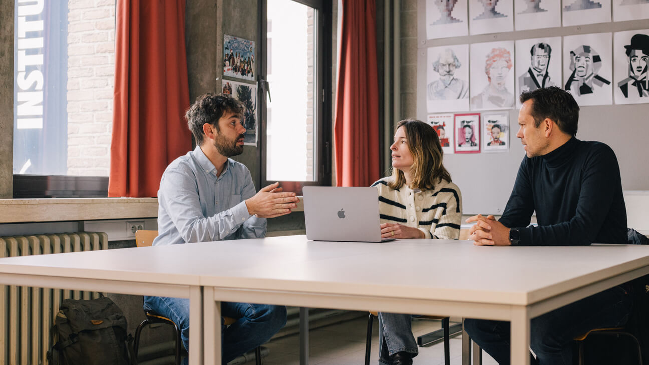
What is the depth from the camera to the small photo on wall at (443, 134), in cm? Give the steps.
Edges: (444, 114), (444, 153)
Actual size parallel to the image plane ≈ 27.9 cm
Size in the image = 153 − 114 = 39 px
Focal length ≈ 650 px
Depth = focal length × actual size / size in the image = 650 × 27.9 / 39 = 465.0 cm
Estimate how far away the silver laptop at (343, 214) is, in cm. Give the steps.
Edges: (304, 214), (379, 214)
Actual size parallel to the image plane ≈ 26.1 cm
Size in the image = 379 − 304 = 75 px
Depth = focal length × actual size / size in the image = 650 × 26.1 / 75 = 226.2 cm
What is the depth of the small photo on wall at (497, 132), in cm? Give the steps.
Edges: (495, 113), (495, 151)
Actual size parallel to the image plane ≈ 25.6 cm
Size in the image = 151 − 113 = 38 px
Depth = focal length × actual size / size in the image = 650 × 25.6 / 38 = 437.9 cm
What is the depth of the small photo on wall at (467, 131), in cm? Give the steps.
Edges: (468, 113), (467, 153)
Actual size parallel to the image plane ≈ 27.8 cm
Size in the image = √((468 − 467)² + (153 − 113)²) = 40 px
Depth = focal length × actual size / size in the image = 650 × 27.8 / 40 = 451.8 cm
